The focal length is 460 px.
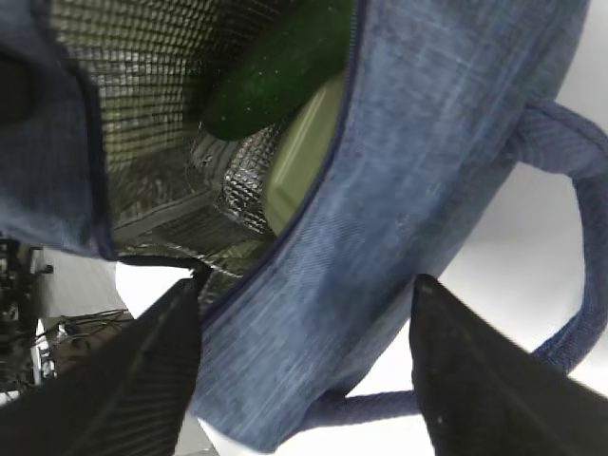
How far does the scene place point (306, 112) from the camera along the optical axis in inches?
10.03

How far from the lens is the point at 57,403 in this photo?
0.067m

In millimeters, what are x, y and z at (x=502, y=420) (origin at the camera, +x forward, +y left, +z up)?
(68, -28, -30)

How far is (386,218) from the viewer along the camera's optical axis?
0.403ft

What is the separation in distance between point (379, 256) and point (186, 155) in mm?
183

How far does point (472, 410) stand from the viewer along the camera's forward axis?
79 mm

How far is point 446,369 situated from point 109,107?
177 millimetres

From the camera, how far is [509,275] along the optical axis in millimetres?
238

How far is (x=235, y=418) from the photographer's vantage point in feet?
0.435

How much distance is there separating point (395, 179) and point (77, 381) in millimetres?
82

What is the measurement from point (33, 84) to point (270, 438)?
5.48 inches

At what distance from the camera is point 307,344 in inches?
5.18

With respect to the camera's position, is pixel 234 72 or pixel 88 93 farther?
pixel 234 72

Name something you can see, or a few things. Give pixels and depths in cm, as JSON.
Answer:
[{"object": "dark green cucumber", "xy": [276, 66], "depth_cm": 23.1}, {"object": "lunch box", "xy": [304, 157], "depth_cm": 25.6}]

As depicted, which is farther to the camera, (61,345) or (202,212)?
(61,345)

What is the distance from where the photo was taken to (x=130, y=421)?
0.075 m

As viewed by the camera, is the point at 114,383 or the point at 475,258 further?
the point at 475,258

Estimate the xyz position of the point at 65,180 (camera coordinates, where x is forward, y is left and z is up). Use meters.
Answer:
(0.172, 0.089, 0.011)
